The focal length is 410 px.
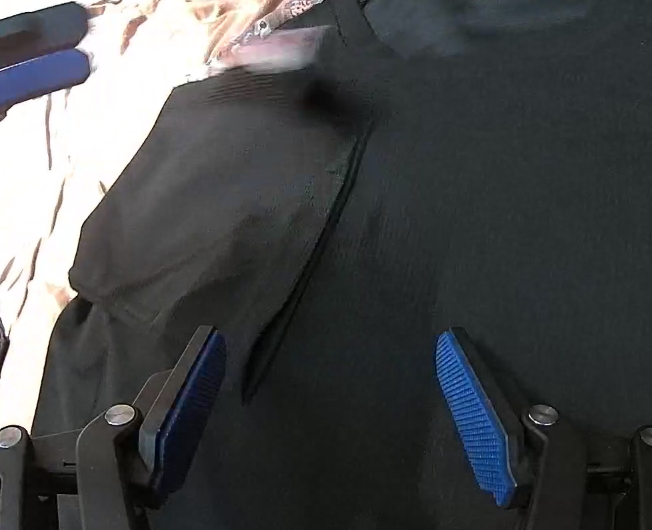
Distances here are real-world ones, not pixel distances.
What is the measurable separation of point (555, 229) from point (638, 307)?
37 millimetres

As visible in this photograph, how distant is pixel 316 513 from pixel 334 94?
18.2 cm

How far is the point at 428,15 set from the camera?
17.4 cm

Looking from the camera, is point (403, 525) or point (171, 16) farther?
point (171, 16)

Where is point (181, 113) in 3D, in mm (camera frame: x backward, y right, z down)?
(-273, -105, -107)

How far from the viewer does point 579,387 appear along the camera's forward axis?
3.91 inches

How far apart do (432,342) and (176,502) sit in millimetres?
129

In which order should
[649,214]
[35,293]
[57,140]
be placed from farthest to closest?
[57,140], [35,293], [649,214]

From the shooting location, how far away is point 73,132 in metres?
0.455

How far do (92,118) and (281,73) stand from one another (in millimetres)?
339

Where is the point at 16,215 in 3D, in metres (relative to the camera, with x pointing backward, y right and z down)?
(-0.505, -0.477, -0.063)

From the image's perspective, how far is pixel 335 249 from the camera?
6.38 inches

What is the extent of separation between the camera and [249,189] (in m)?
0.198

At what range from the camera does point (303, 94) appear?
0.205 m

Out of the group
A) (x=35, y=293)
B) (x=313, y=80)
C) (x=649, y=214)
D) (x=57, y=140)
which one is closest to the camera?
(x=649, y=214)

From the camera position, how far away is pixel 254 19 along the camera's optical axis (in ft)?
0.901

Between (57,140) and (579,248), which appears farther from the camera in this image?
(57,140)

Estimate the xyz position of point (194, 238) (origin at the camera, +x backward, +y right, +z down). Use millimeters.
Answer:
(-206, -68, -13)

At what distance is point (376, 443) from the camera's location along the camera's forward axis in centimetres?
12.6

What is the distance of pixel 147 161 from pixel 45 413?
19.4 centimetres

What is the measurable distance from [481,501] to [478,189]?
4.05 inches

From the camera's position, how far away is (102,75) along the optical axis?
470mm

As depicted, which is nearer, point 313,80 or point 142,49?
point 313,80
